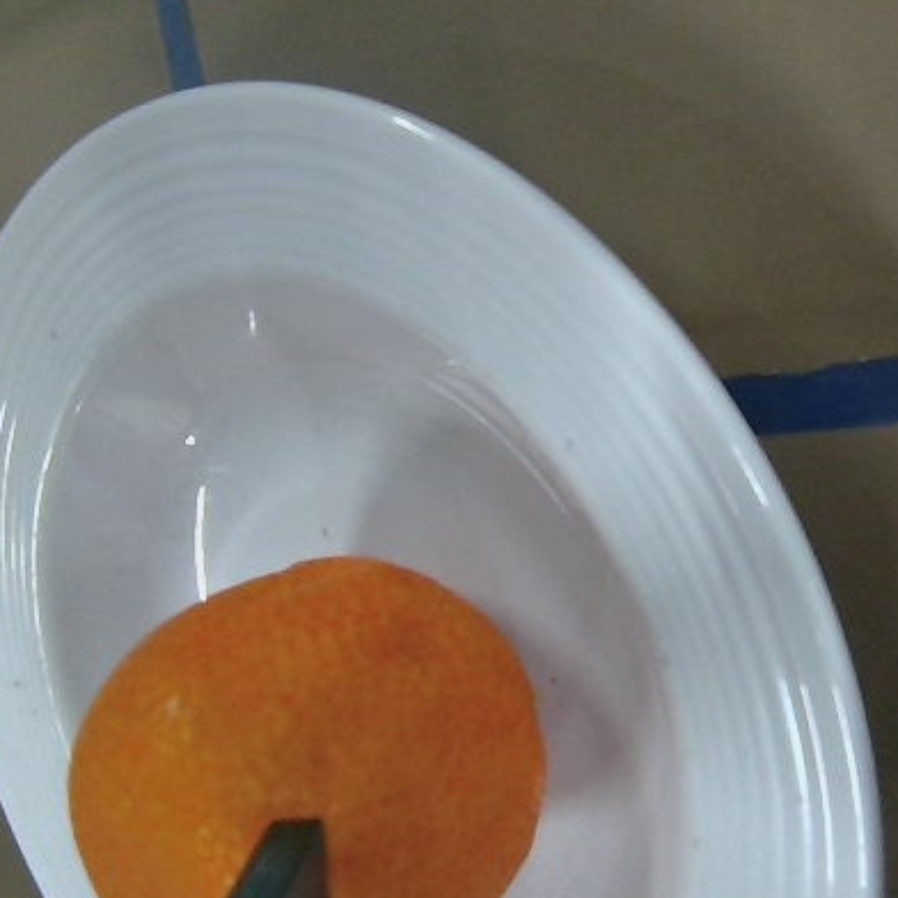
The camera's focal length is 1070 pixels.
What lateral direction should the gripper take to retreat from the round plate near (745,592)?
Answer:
left
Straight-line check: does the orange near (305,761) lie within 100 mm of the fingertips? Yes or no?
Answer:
yes
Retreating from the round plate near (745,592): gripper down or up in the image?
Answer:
down
